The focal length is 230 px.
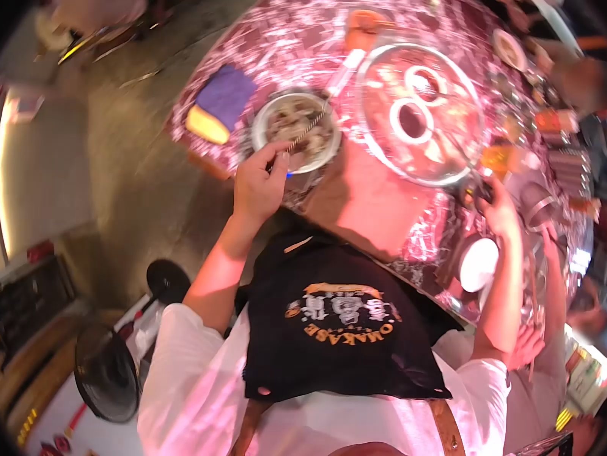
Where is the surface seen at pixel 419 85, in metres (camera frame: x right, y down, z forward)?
(0.320, -0.401, 0.504)

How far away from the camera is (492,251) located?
0.565 metres

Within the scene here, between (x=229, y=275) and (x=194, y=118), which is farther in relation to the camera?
(x=194, y=118)

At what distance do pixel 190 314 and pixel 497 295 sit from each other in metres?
0.536

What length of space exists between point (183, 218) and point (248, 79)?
45.36 inches

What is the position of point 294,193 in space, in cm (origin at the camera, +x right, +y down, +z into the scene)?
(-2.2, -8.5, 57.1)

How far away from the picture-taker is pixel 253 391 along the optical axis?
176 mm

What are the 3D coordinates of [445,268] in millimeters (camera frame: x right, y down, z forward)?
(452, 125, 635)

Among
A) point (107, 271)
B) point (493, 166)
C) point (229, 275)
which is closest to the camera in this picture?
point (229, 275)

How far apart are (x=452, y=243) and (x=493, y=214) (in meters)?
0.325

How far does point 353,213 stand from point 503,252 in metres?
0.374

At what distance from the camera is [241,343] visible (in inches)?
9.93

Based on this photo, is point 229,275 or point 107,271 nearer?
point 229,275

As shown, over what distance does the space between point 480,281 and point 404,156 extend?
477 millimetres

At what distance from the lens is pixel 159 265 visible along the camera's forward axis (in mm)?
1509

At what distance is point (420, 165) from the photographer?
0.566 metres

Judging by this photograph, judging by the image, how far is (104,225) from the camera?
130.3 cm

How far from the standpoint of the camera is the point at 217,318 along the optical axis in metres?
0.352

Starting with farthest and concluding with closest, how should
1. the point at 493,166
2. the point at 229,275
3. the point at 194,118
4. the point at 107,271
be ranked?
the point at 107,271 > the point at 493,166 > the point at 194,118 > the point at 229,275

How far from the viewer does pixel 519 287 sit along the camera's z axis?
0.908 feet

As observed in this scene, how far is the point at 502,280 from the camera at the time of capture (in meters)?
0.300

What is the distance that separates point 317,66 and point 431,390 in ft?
2.227

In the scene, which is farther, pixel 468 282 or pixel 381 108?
pixel 468 282
